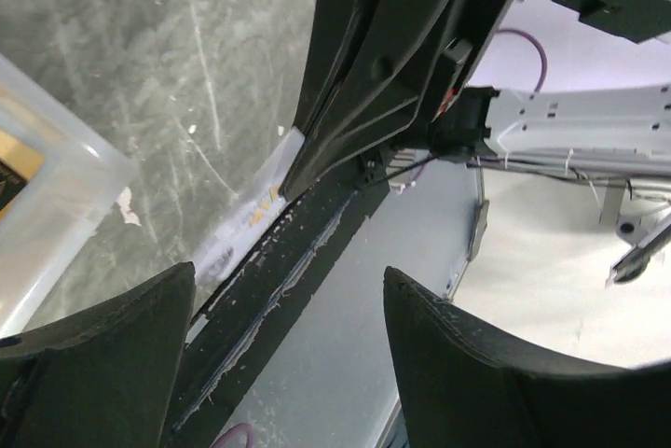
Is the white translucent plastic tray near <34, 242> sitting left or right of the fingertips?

left

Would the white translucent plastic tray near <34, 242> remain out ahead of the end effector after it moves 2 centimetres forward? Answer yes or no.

yes

